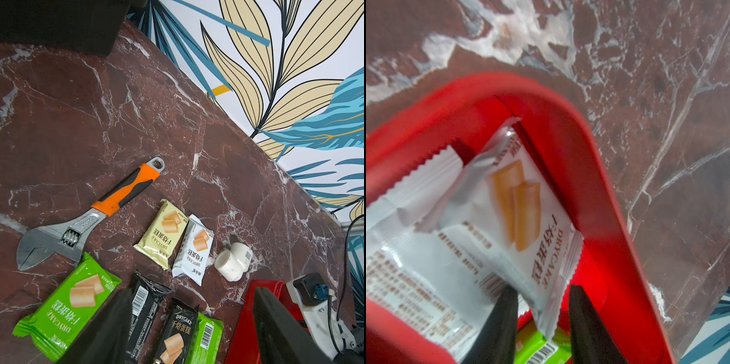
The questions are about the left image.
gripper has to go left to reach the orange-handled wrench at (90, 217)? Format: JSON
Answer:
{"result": true}
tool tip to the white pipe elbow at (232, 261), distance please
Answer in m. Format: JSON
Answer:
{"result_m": 0.241}
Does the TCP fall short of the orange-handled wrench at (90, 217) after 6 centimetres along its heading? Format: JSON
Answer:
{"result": true}
